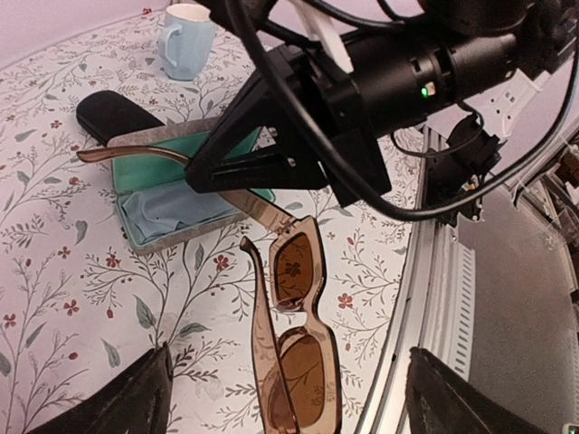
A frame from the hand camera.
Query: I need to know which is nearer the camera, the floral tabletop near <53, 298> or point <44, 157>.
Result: The floral tabletop near <53, 298>
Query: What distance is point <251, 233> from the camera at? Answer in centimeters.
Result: 31.9 centimetres
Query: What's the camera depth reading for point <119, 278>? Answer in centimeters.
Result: 24.1 centimetres
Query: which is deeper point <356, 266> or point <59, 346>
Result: Point <356, 266>
